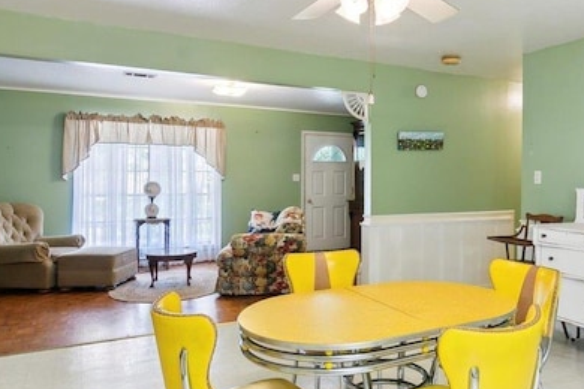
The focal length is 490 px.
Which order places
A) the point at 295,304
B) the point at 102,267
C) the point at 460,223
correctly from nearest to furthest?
the point at 295,304
the point at 460,223
the point at 102,267

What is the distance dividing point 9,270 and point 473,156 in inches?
206

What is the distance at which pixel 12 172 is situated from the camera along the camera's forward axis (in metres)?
6.80

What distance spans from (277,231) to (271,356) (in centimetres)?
413

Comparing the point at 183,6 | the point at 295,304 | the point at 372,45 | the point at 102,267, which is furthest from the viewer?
the point at 102,267

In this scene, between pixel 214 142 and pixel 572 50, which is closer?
pixel 572 50

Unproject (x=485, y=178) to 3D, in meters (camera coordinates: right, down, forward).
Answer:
(2.15, -0.17, 5.16)

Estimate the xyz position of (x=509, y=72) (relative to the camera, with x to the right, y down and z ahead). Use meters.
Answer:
(2.33, -1.31, 4.91)

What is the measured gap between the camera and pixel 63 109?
22.9 ft

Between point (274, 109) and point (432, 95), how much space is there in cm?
361

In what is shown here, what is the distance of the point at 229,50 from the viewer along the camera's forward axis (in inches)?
164

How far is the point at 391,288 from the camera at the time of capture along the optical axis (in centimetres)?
249

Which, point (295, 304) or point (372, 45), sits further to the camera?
point (372, 45)

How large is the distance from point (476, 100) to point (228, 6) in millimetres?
3072

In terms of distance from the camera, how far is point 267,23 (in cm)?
361

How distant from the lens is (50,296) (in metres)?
5.77

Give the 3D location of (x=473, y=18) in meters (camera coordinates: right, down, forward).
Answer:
(1.29, -1.25, 3.29)

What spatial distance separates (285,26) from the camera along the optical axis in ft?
12.0

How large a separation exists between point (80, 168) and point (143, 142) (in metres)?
0.85

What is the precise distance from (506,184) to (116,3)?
4216 millimetres

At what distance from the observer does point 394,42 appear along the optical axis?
13.1 ft

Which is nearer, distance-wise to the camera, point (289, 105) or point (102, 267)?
point (102, 267)

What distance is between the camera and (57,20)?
3741 mm
